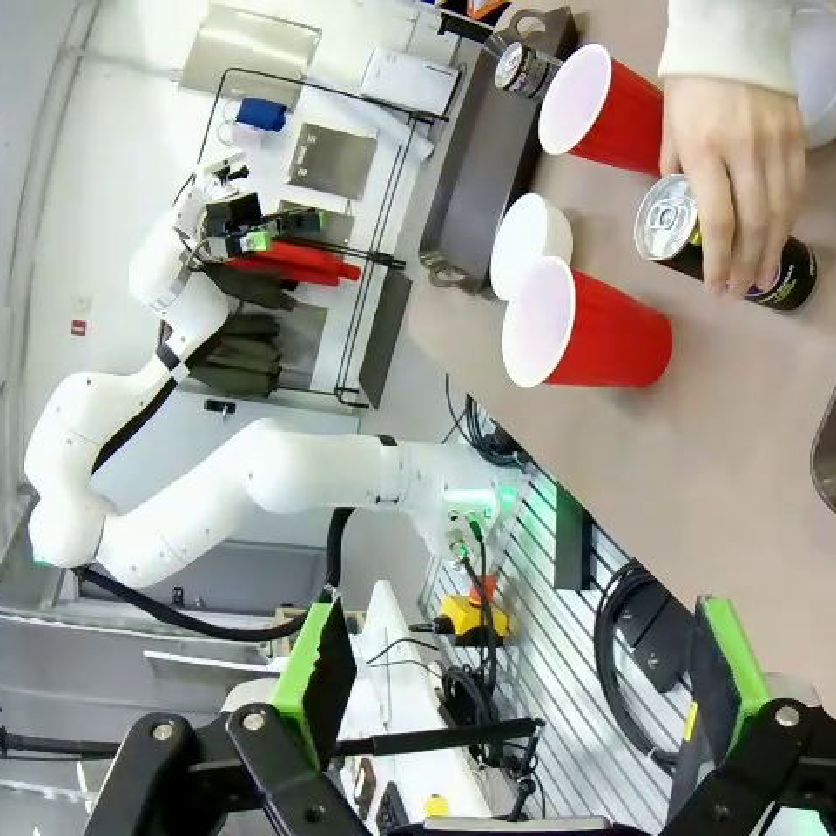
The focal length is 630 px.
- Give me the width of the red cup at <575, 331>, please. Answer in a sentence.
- Width-wise, the red cup at <575, 331> comes in at 8.1 centimetres.
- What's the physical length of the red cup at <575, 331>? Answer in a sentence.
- In the real world, the longest dimension of the red cup at <575, 331> is about 12.9 centimetres.
